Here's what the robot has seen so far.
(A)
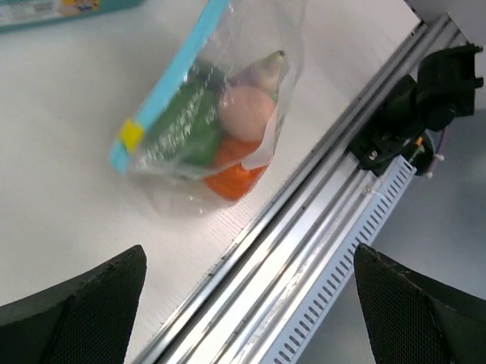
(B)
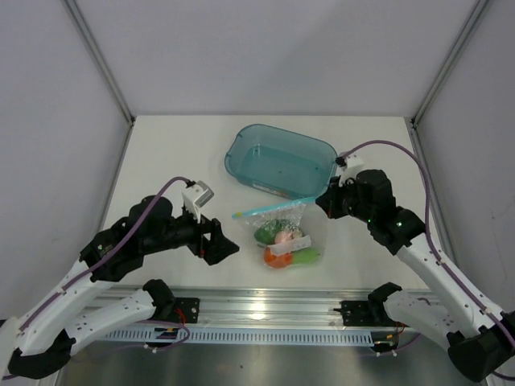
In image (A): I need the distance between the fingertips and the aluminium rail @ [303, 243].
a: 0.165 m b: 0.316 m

b

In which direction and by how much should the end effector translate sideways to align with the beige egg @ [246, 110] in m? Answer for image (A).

Left: 0.004 m.

